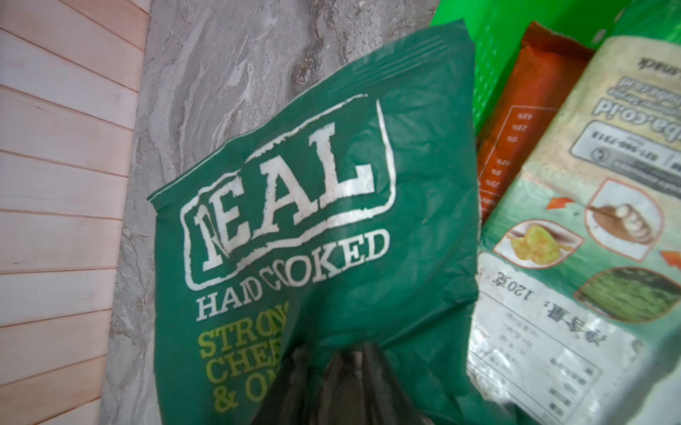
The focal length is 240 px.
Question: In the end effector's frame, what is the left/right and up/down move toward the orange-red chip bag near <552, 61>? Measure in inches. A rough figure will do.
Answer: The sideways and vertical offset from the gripper's axis to the orange-red chip bag near <552, 61> is 4 inches right and 4 inches up.

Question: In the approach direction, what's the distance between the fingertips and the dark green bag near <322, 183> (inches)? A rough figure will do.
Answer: Close to 1 inch.

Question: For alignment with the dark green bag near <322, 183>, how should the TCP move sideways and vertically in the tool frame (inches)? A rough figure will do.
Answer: The move is 0 inches left and 2 inches up.

